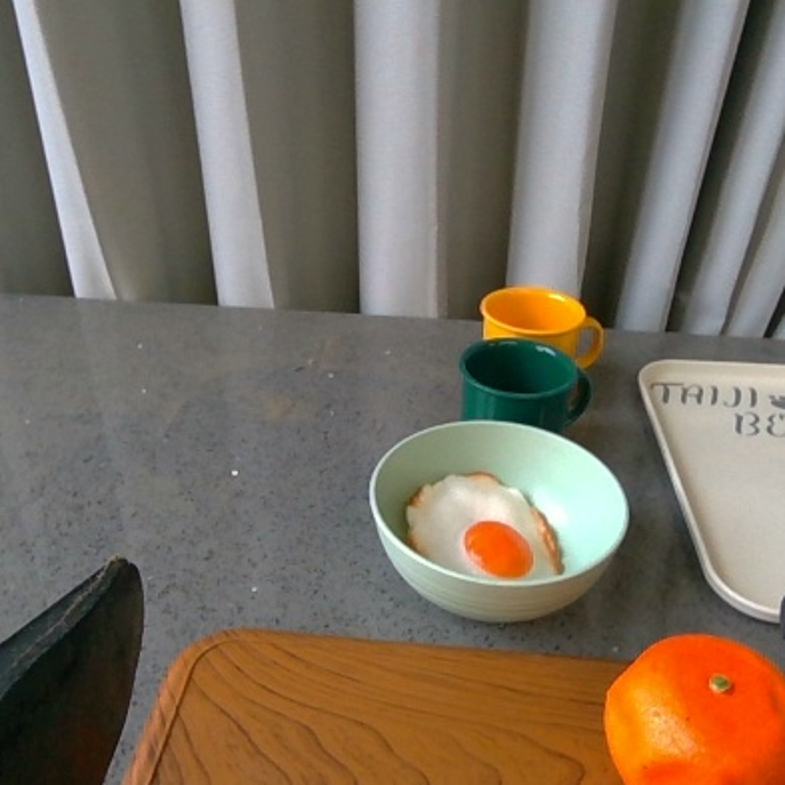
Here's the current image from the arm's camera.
Operator: Side offset from my fingertips to the orange at (x=702, y=718) (centimeters)?
Robot: 10.4 cm right
Operator: wrist camera vertical offset from the tool axis to the orange at (x=702, y=718)
I need it in centimeters.
Robot: 16.1 cm down
Operator: The orange at (x=702, y=718) is how far from the camera (centimeters)?
Robot: 28.0 cm
